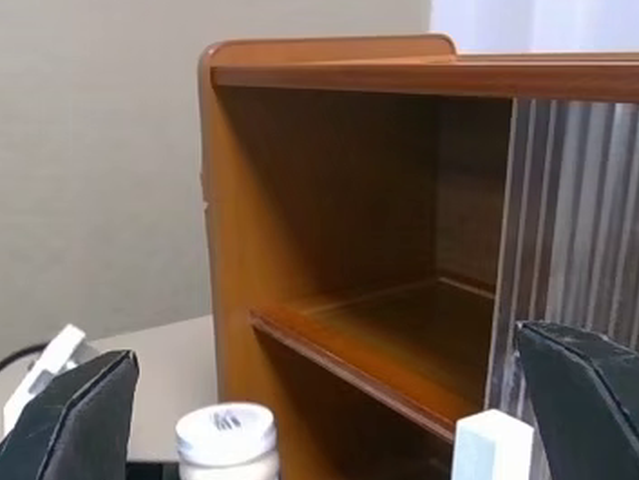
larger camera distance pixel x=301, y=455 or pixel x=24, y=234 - Pixel x=24, y=234
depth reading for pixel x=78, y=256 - 81.6 cm
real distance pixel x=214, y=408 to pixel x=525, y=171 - 22.0 cm
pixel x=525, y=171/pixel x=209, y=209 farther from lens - Pixel x=209, y=209
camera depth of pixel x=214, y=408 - 38.3 cm
